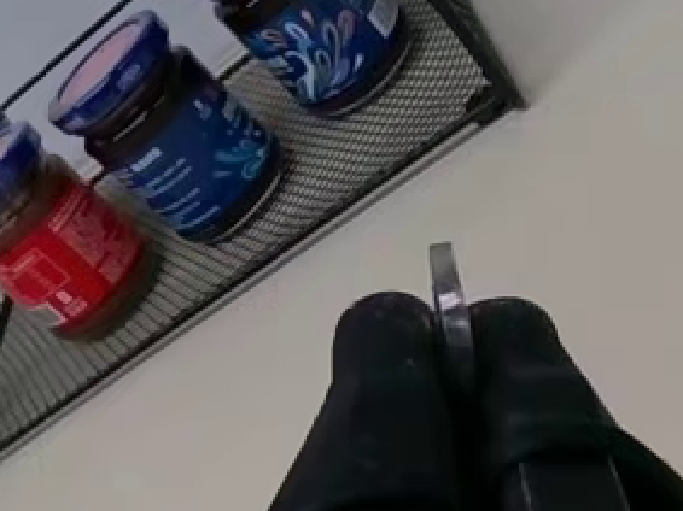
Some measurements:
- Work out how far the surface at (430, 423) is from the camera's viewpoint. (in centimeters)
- 7.1 centimeters
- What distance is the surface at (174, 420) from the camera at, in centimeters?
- 32.3 centimeters
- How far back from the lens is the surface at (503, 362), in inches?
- 3.2 inches
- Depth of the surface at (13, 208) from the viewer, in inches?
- 14.5 inches
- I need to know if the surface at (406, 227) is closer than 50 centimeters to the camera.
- yes
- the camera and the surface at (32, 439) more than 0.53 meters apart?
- no
